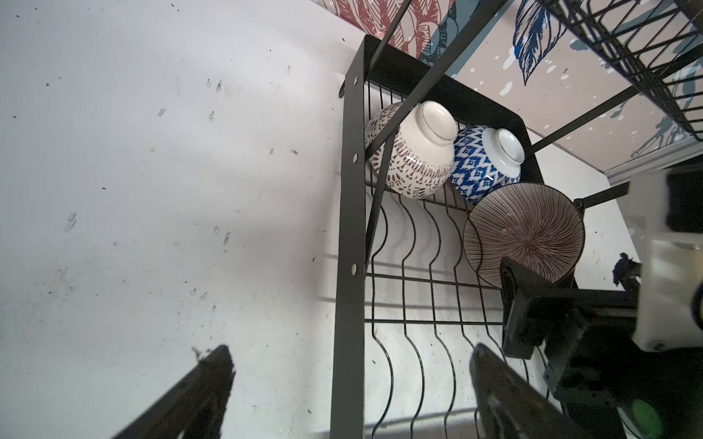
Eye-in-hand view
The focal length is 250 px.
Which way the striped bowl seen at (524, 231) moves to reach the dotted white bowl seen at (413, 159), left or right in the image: left.
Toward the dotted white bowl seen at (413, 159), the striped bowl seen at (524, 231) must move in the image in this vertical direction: up.
